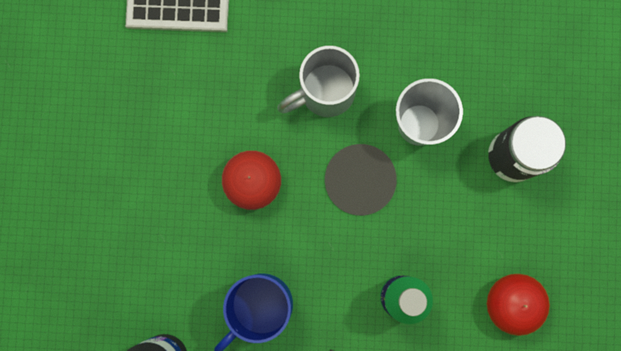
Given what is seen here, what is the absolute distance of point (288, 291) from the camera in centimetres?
112.1

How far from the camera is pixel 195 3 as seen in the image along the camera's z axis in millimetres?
1176

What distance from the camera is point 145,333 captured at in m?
1.156

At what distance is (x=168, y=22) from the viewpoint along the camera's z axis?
1177 millimetres

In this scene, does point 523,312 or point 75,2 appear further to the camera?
point 75,2

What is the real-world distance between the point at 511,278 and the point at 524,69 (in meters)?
0.274

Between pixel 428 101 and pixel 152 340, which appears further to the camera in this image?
pixel 428 101

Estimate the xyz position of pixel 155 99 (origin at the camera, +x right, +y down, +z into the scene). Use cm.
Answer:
(-20.0, -9.9, 118.3)

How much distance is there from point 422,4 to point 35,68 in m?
0.508

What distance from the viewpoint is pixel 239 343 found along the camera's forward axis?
115.4cm

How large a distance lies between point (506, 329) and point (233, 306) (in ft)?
1.101

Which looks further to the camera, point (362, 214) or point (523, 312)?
point (362, 214)

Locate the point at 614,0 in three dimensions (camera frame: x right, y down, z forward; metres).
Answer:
(0.395, -0.228, 1.191)

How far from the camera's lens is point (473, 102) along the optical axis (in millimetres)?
1180

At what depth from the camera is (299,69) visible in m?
1.185

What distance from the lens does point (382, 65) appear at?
3.887 feet

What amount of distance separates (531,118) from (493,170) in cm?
13.4
